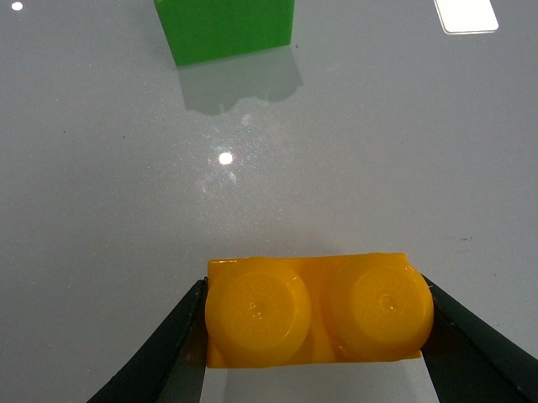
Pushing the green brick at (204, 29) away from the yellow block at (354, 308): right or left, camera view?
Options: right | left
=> left
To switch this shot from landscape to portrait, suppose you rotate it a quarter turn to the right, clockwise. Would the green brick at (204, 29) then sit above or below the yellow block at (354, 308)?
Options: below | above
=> above
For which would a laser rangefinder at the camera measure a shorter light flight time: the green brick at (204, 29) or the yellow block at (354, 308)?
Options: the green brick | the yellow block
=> the yellow block
